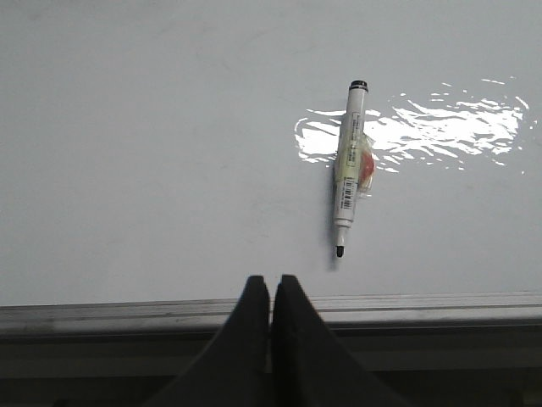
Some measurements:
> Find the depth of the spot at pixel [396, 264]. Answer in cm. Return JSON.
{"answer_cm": 30.3}
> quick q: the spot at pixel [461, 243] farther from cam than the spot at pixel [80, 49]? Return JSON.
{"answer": false}
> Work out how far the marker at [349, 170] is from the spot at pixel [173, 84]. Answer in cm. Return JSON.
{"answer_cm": 17.2}
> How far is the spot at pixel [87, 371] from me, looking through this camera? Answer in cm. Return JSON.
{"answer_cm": 29.9}
